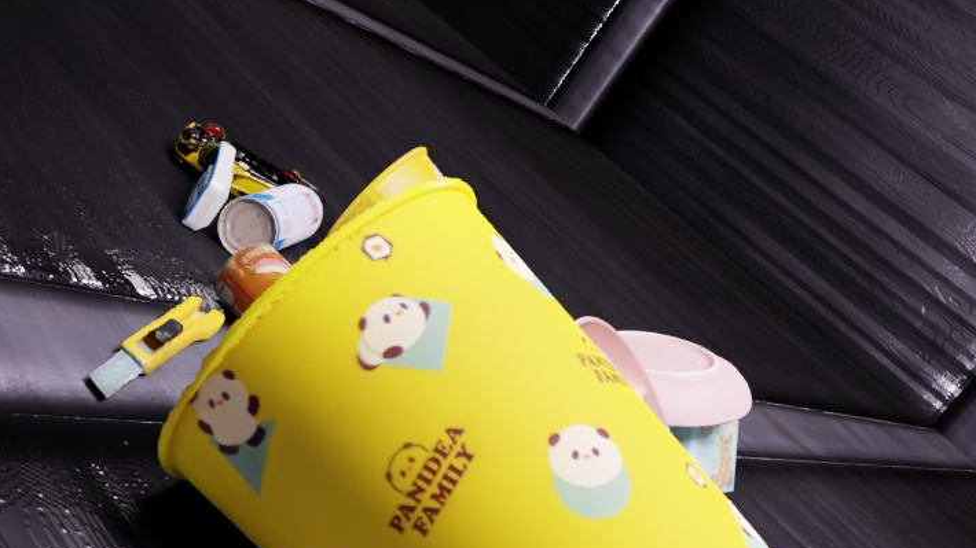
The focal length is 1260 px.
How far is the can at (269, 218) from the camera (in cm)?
111.3
